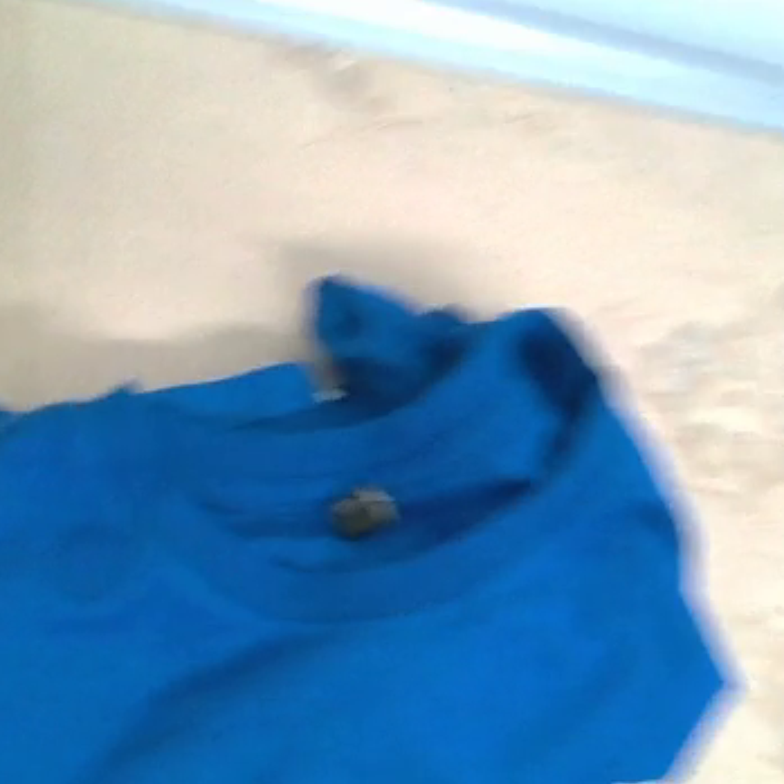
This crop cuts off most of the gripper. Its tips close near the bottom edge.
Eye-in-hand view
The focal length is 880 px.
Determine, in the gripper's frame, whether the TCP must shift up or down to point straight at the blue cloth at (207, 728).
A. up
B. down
B
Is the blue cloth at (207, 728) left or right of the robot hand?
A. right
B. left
B
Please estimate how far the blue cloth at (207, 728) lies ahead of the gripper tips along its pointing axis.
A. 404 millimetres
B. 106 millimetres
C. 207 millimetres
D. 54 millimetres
B
